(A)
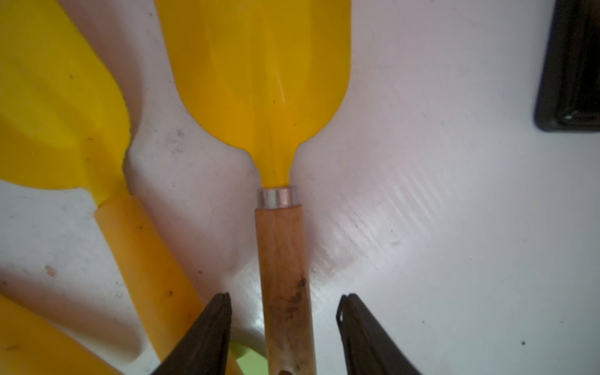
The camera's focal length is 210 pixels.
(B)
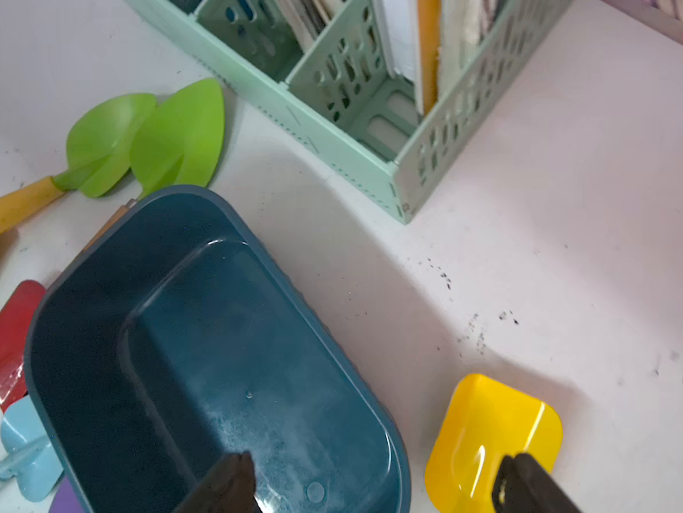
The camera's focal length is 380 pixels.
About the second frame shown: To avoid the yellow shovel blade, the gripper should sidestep left.
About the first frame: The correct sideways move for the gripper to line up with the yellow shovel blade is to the left.
